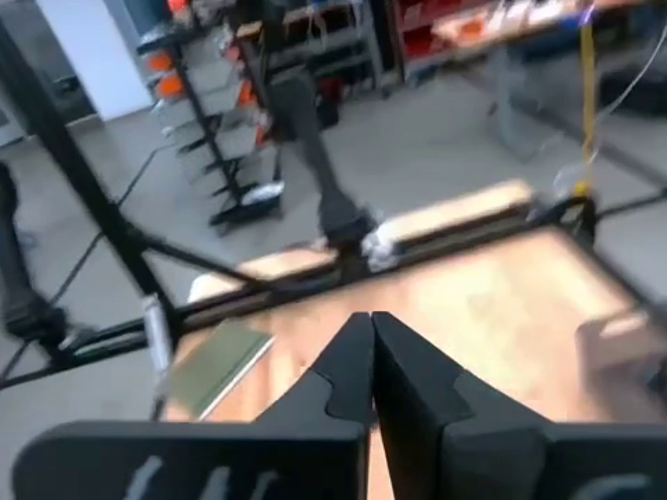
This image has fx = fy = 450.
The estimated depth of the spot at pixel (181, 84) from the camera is 2.5 meters.
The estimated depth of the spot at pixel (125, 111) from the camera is 5.4 meters.
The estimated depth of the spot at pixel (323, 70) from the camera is 4.3 meters.
